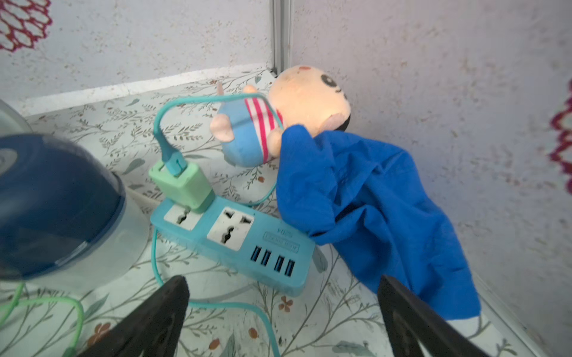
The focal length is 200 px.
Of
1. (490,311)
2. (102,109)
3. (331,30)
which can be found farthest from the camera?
(102,109)

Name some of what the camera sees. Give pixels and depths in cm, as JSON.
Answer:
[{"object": "navy grinder", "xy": [52, 201], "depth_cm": 12.4}, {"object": "blue power strip", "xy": [235, 244], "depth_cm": 17.9}]

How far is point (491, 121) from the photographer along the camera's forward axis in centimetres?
17.8

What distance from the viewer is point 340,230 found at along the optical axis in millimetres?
171

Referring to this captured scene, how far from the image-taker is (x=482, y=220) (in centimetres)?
20.5

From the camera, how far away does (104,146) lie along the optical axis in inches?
11.94

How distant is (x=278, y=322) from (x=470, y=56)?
0.276 m

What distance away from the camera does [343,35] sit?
30.0 centimetres

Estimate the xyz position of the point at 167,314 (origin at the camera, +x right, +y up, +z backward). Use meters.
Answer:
(-0.048, -0.054, -0.082)

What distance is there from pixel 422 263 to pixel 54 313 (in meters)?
0.320

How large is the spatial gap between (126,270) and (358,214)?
0.737ft

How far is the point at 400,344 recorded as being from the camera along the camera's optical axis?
3.23 inches

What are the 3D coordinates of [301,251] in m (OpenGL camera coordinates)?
(0.016, -0.063, -0.175)

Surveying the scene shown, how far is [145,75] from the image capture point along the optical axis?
0.427 meters

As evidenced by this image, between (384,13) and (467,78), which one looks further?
(384,13)

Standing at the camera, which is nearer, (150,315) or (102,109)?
(150,315)

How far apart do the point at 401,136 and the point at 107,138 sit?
1.427ft

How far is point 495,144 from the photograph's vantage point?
0.591ft
